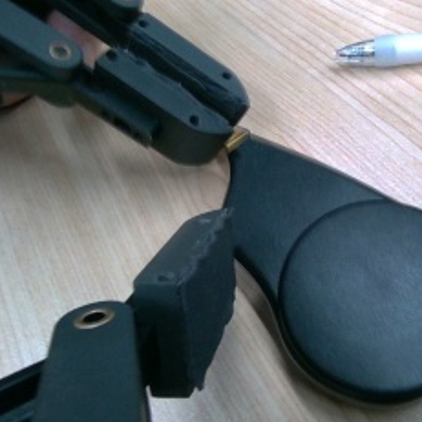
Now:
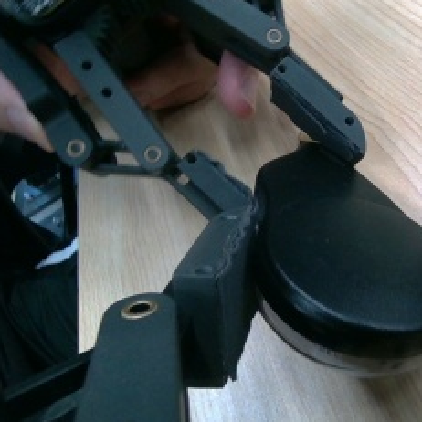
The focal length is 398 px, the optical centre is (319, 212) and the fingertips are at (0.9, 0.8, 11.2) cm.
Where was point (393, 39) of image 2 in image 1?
[267, 52]
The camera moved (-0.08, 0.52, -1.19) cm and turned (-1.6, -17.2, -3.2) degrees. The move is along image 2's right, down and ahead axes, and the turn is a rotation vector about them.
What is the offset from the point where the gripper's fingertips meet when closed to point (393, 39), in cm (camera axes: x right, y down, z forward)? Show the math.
In image 1: (267, 52)
Lens distortion: small
With the camera's turn undone = (267, 52) rotated by (1.6, 17.2, 3.2) degrees = (397, 38)
Shift in x = 397 - 393 = 4 px, too small to triangulate
Estimated depth ~ 18.0 cm
Right of the camera = (x - centre x) * depth / focal length = (393 - 319) * 18.0 / 398 = 3.3 cm
Down from the camera = (y - centre y) * depth / focal length = (39 - 212) * 18.0 / 398 = -7.8 cm
From the fingertips = (right, down, depth) - fingertips = (3.3, -7.8, 18.0) - (0.9, 0.8, 11.2) = (2.4, -8.6, 6.8) cm
Is that point where the fingertips would close? no
